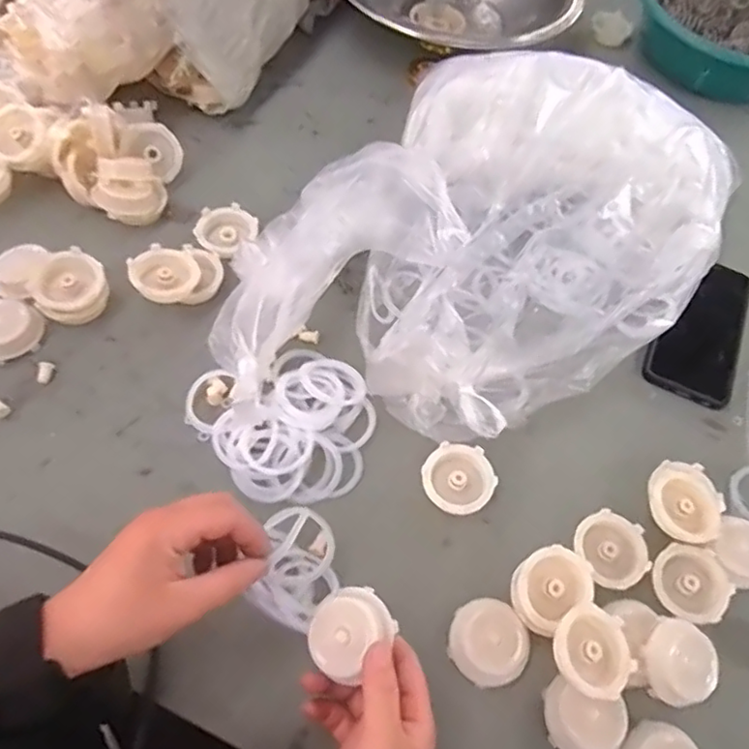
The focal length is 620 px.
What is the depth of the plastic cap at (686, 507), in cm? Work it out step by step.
Endpoints: (687, 463), (687, 543)
Physical size ≈ 6.0 cm
Apparent size = 543 - 463 = 80 px
Depth = focal length · physical size / apparent size = 620 · 6.0 / 80 = 46.5 cm
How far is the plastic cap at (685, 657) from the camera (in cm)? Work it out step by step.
Endpoints: (680, 619), (680, 707)
Physical size ≈ 5.9 cm
Apparent size = 707 - 619 = 88 px
Depth = focal length · physical size / apparent size = 620 · 5.9 / 88 = 41.6 cm
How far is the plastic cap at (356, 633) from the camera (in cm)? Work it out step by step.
Endpoints: (376, 594), (319, 670)
Physical size ≈ 5.7 cm
Apparent size = √((376 - 319)² + (670 - 594)²) = 95 px
Depth = focal length · physical size / apparent size = 620 · 5.7 / 95 = 37.2 cm
